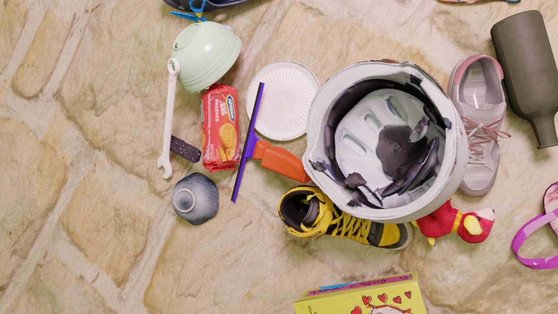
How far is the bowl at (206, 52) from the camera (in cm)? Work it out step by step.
Edge pixels: (230, 28), (178, 80)
Physical span parallel to the image plane ~ 14.1 cm
Span in pixels = sqrt((230 - 178)**2 + (80 - 28)**2) = 74 px
Focal length ~ 400 px
Distance = focal length * physical span / span in pixels = 400 * 14.1 / 74 = 76.2 cm
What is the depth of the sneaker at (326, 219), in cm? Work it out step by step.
Edge pixels: (280, 201), (409, 244)
Physical span parallel to the image plane ~ 23.6 cm
Span in pixels = sqrt((409 - 280)**2 + (244 - 201)**2) = 136 px
Distance = focal length * physical span / span in pixels = 400 * 23.6 / 136 = 69.4 cm
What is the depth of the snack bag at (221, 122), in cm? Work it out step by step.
Edge pixels: (219, 83), (221, 170)
Physical span parallel to the image plane ~ 17.3 cm
Span in pixels = sqrt((221 - 219)**2 + (170 - 83)**2) = 87 px
Distance = focal length * physical span / span in pixels = 400 * 17.3 / 87 = 79.5 cm
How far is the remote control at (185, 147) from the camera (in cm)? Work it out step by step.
Edge pixels: (170, 142), (200, 158)
Physical span parallel to the image plane ~ 6.9 cm
Span in pixels = sqrt((200 - 170)**2 + (158 - 142)**2) = 34 px
Distance = focal length * physical span / span in pixels = 400 * 6.9 / 34 = 81.2 cm
